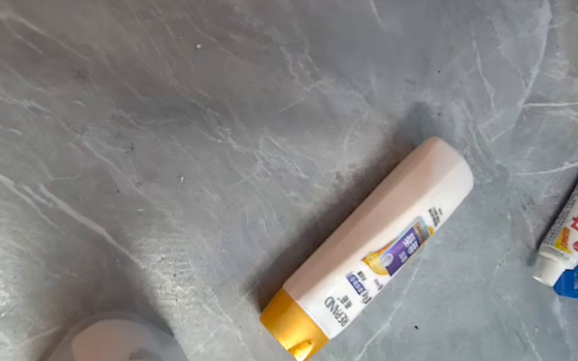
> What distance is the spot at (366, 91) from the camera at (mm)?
230
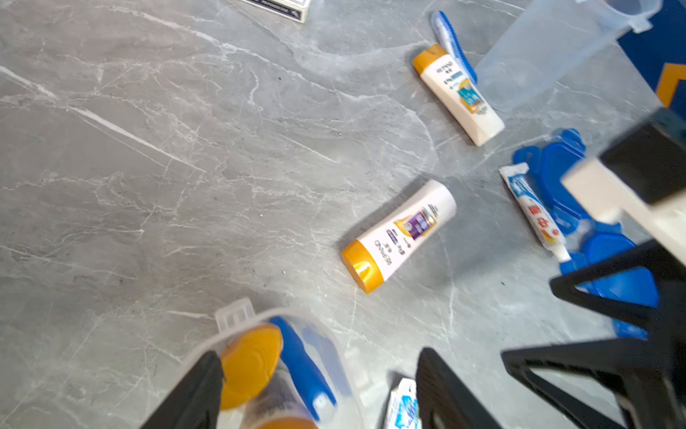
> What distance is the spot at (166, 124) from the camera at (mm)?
277
